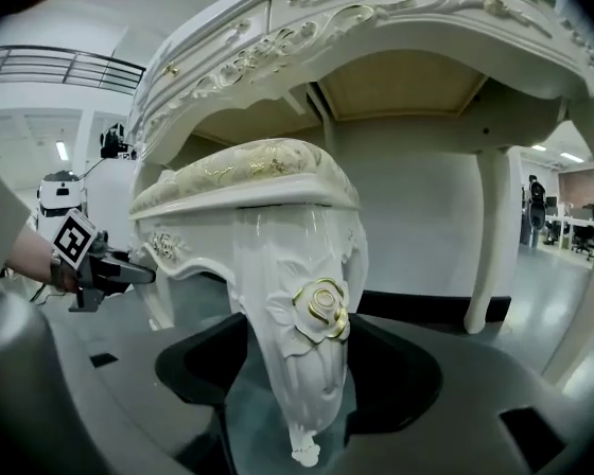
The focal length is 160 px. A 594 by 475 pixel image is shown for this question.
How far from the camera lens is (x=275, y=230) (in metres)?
0.08

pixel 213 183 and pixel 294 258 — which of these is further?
pixel 213 183

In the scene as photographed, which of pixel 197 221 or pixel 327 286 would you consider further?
pixel 197 221

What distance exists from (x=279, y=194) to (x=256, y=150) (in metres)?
0.03

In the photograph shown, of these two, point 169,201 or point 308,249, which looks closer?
point 308,249

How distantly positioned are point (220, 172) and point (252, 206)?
0.04 m

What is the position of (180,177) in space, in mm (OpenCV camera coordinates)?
(-104, -53, 120)

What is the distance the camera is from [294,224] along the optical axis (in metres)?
0.08

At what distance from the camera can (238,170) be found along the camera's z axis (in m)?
0.09

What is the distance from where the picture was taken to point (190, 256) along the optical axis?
11.4 cm

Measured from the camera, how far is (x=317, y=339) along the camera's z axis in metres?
0.07

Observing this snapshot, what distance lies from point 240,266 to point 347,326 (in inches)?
2.45

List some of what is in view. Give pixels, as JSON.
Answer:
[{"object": "standing person", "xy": [536, 190]}]

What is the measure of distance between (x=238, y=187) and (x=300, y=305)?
0.07 meters

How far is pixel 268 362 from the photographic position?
7.5cm

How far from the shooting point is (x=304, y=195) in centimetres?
8.7

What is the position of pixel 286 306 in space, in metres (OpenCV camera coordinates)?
(-0.005, 0.033, 0.072)

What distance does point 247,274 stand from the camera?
80 millimetres
